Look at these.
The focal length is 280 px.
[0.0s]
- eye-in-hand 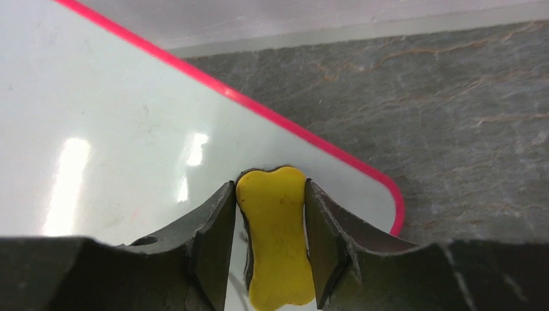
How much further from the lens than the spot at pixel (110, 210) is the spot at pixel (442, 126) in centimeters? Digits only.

5

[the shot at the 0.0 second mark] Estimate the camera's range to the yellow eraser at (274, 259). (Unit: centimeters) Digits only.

14

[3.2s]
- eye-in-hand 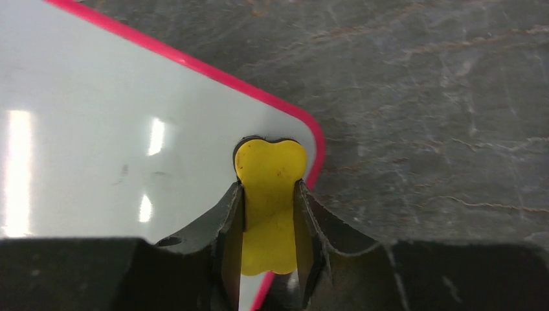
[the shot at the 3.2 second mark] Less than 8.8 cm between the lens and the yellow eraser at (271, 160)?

No.

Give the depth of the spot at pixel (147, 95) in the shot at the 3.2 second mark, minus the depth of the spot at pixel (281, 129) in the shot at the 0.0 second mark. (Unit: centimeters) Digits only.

-2

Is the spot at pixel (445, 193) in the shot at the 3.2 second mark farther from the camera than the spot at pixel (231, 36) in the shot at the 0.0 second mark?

No.

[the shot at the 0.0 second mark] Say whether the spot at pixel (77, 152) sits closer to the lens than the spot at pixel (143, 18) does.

Yes.

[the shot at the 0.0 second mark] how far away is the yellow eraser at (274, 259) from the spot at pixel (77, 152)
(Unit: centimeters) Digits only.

12

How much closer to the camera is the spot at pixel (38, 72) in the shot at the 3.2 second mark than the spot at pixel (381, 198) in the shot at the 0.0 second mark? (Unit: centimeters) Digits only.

4

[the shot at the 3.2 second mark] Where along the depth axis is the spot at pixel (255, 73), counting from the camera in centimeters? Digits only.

22

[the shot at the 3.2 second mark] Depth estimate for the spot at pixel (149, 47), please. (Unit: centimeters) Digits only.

13

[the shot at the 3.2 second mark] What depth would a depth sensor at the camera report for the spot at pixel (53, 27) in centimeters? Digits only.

12

